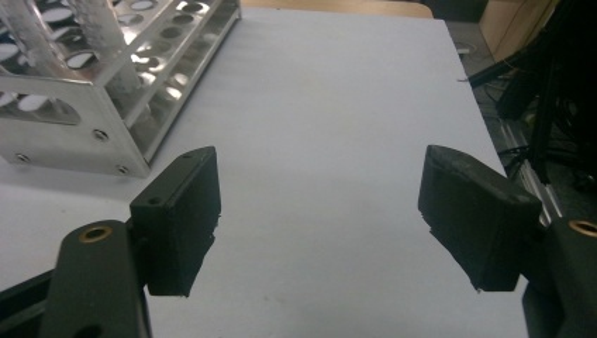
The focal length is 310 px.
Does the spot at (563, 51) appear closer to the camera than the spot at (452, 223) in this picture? no
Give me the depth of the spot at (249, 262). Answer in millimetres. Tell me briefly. Depth: 163 mm.
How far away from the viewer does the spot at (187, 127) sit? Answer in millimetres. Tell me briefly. Looks like 232 mm.
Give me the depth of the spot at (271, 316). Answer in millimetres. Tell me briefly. 145 mm or so.
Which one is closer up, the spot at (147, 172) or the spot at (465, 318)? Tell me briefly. The spot at (465, 318) sits closer.
